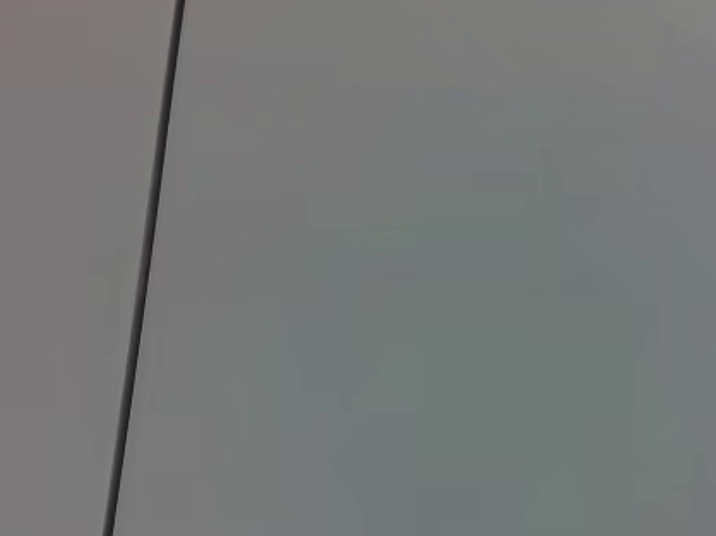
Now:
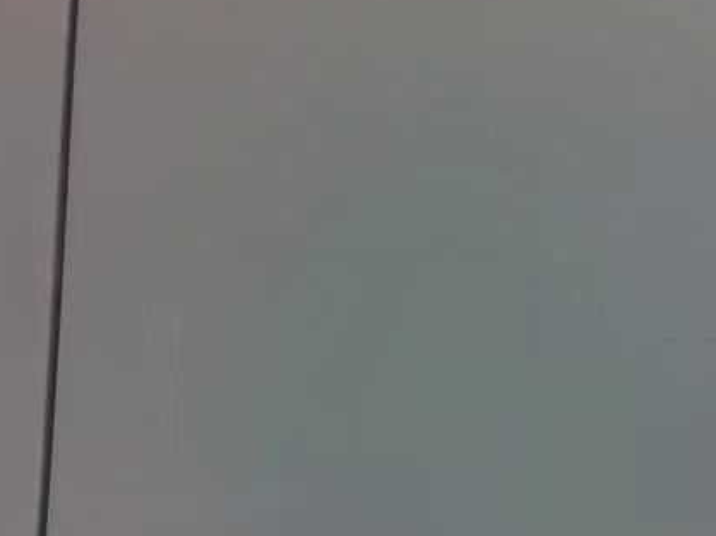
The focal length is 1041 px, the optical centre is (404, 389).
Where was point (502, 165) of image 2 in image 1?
[610, 201]
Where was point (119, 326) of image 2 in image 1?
[202, 339]
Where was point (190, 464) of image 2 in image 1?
[266, 488]
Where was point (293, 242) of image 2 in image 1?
[388, 265]
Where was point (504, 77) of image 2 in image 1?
[617, 112]
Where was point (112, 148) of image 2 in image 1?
[209, 157]
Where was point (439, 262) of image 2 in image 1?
[537, 297]
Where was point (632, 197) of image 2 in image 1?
out of view
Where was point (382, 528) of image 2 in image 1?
out of view
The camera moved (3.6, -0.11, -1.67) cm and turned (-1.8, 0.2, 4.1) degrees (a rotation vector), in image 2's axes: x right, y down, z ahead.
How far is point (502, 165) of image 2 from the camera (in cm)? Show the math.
Same point in image 1: (610, 201)
Lens distortion: small
Without the rotation = (610, 201) rotated by (1.8, -0.2, -4.1) degrees = (592, 153)
Parallax in x = 592 - 502 = 90 px
Pixels from centre = 592 - 404 = 188 px
Depth = (focal length * move right - pixels from centre * move ahead) / parallax = (1041 * 3.6 - 188 * (-1.67)) / 90 = (3747.6 - (-313.96)) / 90 = 4061.56 / 90 = 45.1 cm
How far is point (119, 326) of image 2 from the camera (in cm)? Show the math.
Same point in image 1: (202, 339)
Lens distortion: small
Without the rotation = (202, 339) rotated by (1.8, -0.2, -4.1) degrees = (194, 321)
Parallax in x = 194 - 119 = 75 px
Pixels from centre = 194 - 404 = -210 px
Depth = (focal length * move right - pixels from centre * move ahead) / parallax = (1041 * 3.6 - (-210) * (-1.67)) / 75 = (3747.6 - 350.7) / 75 = 3396.9 / 75 = 45.3 cm
